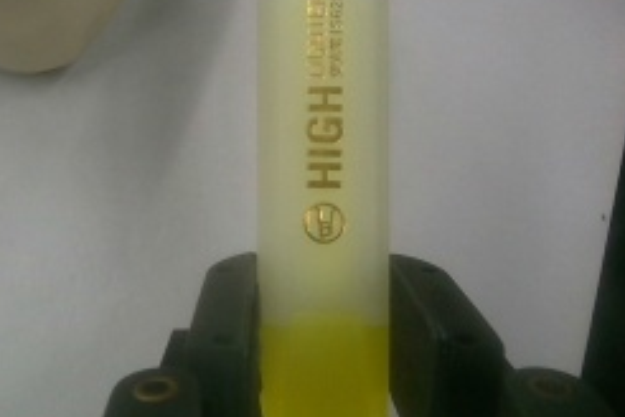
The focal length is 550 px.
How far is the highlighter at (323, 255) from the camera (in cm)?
8.7
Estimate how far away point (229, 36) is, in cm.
16.9
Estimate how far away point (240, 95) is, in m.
0.164
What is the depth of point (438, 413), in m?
0.076
